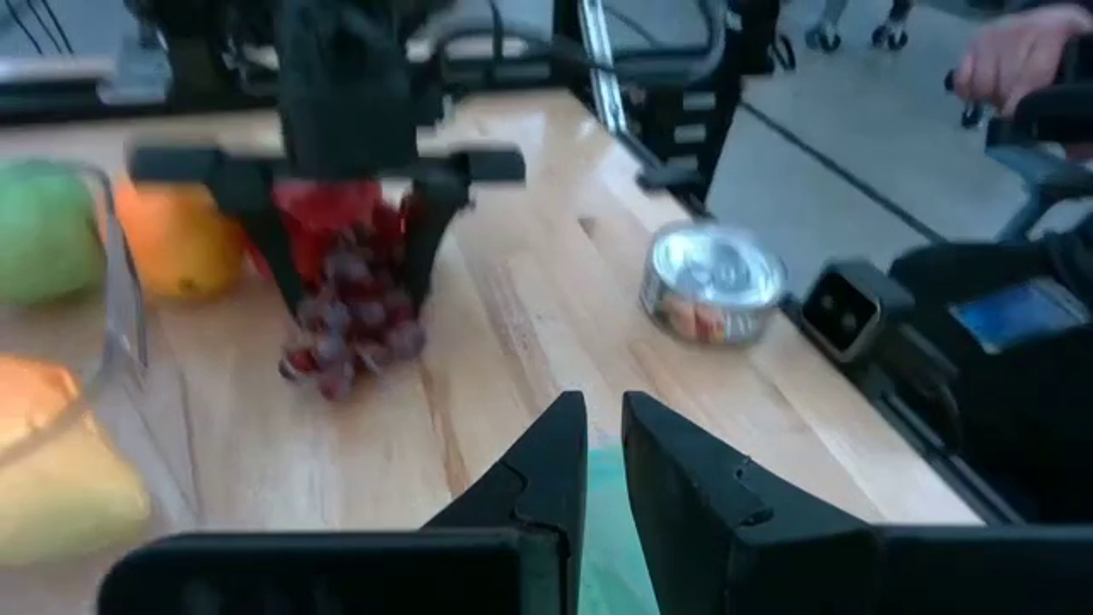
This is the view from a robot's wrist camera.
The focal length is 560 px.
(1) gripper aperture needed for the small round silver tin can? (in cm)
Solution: 8.0
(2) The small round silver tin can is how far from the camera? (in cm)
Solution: 33.2
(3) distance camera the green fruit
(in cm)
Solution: 28.7
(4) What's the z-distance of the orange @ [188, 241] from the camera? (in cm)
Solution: 29.9
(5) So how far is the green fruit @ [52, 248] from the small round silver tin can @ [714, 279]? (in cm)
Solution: 36.2
